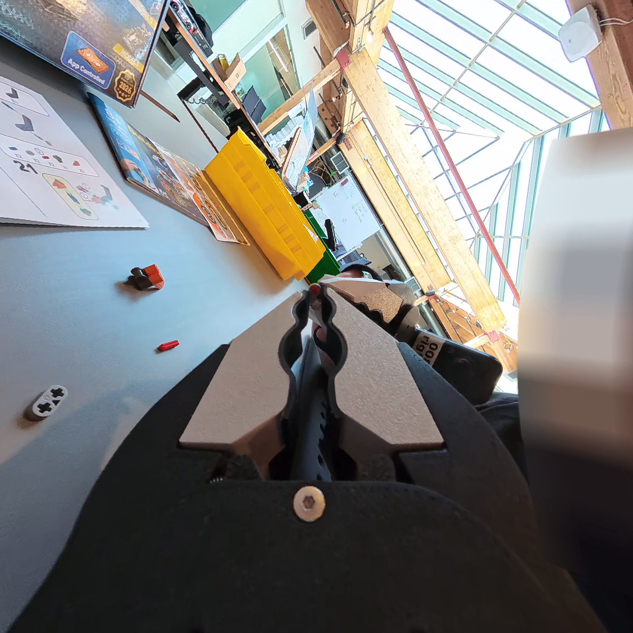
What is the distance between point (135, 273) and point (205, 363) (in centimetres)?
15.0

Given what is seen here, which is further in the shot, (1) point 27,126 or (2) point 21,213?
(1) point 27,126

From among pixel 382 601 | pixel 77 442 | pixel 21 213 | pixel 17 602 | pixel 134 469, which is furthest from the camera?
pixel 21 213

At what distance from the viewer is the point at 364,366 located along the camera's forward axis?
3.37 inches

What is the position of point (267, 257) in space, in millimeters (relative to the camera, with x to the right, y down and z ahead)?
(-104, -124, 568)

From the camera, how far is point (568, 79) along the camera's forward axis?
154.04 inches

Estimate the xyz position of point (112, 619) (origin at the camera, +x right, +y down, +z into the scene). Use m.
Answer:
(-0.029, 0.043, 0.038)

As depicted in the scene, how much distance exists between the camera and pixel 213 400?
7.5cm

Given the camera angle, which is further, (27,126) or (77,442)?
(27,126)

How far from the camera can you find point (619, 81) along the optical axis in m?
1.741

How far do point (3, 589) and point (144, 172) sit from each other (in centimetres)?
33.9

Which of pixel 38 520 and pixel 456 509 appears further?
pixel 38 520

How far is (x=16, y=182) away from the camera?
0.157 m

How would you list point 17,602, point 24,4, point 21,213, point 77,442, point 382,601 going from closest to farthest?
point 382,601
point 17,602
point 77,442
point 21,213
point 24,4

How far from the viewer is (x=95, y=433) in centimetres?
12.7

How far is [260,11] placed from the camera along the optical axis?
4.935 m

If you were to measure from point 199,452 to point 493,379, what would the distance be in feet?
0.771

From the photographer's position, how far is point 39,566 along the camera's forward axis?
91mm

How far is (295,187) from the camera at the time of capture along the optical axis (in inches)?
58.55

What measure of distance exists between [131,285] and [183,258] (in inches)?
3.54

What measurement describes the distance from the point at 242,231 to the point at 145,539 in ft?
1.709

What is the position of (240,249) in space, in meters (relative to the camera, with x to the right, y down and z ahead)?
(-0.128, -0.114, 0.454)

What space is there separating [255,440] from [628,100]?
3026 millimetres
